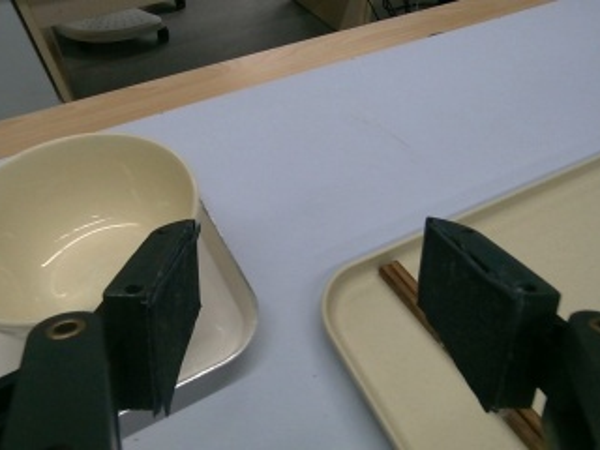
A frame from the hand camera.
Tell me which of pixel (278, 107) and pixel (464, 302) sits nearer to the lens.
Answer: Pixel (464, 302)
Which sits further from the lens, pixel (6, 124) or pixel (330, 218)?
Answer: Pixel (6, 124)
Which is more close to camera, pixel (135, 285) or pixel (332, 237)?
Answer: Pixel (135, 285)
Camera distance of pixel (344, 370), in cm? No need to be exact.
Answer: 21cm
How far is pixel (330, 218) away from pixel (278, 107), in cm? No need to be exact.
Answer: 14cm
